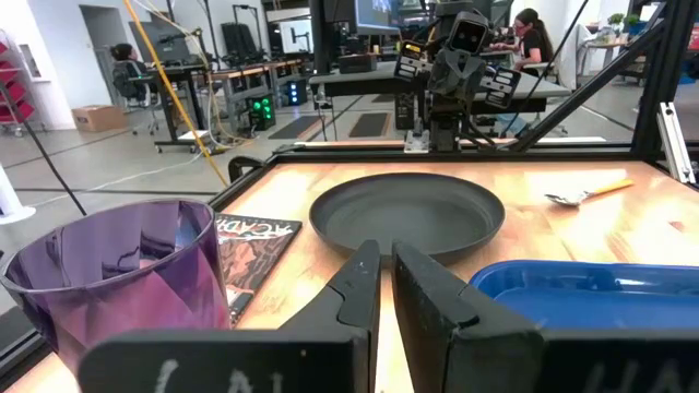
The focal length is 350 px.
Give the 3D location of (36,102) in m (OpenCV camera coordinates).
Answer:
(-4.916, -1.522, 5.447)

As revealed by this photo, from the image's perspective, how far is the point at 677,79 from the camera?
0.583m

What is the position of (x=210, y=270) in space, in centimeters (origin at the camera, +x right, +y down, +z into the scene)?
(-7.4, 3.7, 18.5)

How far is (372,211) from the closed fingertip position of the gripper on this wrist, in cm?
42.9

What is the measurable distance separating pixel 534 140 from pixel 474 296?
2.392 feet

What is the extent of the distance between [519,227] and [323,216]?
264 mm

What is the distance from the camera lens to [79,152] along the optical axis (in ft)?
15.603

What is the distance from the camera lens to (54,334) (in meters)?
0.153

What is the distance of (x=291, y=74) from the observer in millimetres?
5957

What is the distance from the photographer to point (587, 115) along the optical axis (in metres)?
3.842

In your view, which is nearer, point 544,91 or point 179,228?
point 179,228

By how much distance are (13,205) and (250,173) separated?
3.384 m

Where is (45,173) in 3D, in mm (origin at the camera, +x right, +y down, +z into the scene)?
(-3502, -306, 3988)

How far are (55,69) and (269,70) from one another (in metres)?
3.151

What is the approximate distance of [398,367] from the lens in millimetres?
282

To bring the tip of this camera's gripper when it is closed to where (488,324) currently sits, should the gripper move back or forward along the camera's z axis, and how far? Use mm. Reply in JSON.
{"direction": "back", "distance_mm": 51}

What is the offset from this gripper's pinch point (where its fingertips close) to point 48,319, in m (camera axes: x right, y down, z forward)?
(-0.140, 0.032, 0.040)

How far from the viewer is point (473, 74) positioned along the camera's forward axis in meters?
0.505

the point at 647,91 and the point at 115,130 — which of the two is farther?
the point at 115,130

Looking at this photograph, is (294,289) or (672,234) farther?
(672,234)

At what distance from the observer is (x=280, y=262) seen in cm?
43.4

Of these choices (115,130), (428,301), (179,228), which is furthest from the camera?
(115,130)

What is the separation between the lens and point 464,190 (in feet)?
1.737

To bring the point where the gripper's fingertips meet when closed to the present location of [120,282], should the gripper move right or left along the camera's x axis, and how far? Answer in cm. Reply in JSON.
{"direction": "left", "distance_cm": 10.8}

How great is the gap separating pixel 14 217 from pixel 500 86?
3.780m

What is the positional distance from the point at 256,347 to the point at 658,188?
0.705m

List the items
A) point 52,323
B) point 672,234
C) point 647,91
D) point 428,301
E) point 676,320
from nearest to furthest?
point 428,301
point 52,323
point 676,320
point 672,234
point 647,91
